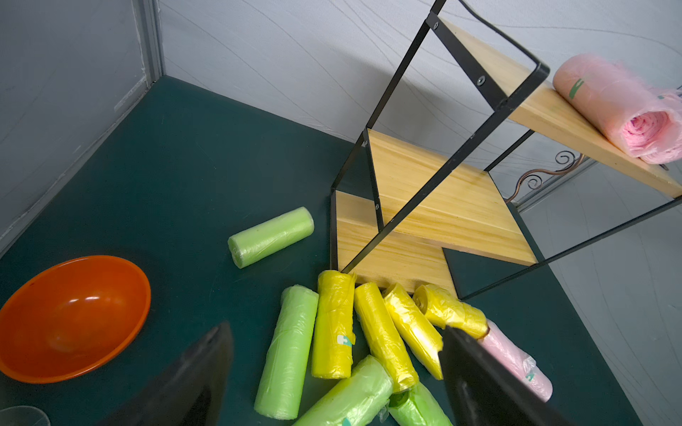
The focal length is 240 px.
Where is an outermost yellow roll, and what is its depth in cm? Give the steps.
Position in the image: (335, 338)
Edge pixels: (315, 323), (352, 326)
Size in the image = √((352 − 315)² + (326 − 323)²) = 37 px
Actual size ≈ 5.2 cm
Depth = focal length × actual size ÷ size in the image = 240 × 5.2 ÷ 37 = 33.7 cm
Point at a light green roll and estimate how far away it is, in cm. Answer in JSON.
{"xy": [280, 388], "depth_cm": 27.6}
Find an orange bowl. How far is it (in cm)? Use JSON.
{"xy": [74, 315], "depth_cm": 25.8}
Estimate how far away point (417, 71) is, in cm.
57.0
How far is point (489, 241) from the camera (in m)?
0.361
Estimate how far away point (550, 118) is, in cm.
19.7
